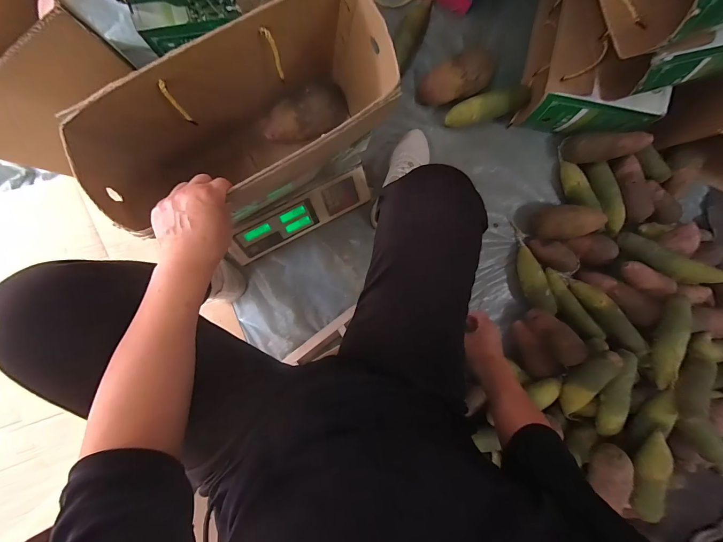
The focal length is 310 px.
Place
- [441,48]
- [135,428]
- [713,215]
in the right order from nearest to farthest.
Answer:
[135,428] → [441,48] → [713,215]

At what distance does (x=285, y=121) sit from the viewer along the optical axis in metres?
0.540

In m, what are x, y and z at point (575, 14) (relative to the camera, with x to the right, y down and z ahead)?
(0.441, -0.528, 0.632)

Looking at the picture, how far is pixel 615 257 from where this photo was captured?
775 mm

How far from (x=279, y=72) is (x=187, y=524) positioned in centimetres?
52.5

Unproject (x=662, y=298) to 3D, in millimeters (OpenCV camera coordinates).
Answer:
(701, 64, 714)

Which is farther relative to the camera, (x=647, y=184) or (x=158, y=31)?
(x=647, y=184)

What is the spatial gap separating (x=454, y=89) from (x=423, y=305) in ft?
1.820

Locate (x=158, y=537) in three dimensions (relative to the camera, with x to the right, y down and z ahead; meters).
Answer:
(-0.147, 0.194, 0.223)

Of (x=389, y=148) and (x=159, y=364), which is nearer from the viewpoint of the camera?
(x=159, y=364)

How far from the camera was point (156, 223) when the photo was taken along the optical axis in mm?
329

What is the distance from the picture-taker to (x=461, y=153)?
0.825 m

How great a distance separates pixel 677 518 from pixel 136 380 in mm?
1561

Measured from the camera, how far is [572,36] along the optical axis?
2.072ft

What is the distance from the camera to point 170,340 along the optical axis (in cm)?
28.6

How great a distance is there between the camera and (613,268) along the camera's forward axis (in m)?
0.784

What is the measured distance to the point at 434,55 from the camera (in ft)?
2.372

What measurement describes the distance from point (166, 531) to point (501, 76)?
38.40 inches

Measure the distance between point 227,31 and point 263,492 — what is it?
0.479 meters

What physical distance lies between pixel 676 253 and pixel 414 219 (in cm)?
82.7

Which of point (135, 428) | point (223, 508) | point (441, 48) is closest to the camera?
point (135, 428)

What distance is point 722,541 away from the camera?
0.919 metres

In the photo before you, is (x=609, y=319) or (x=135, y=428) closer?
(x=135, y=428)
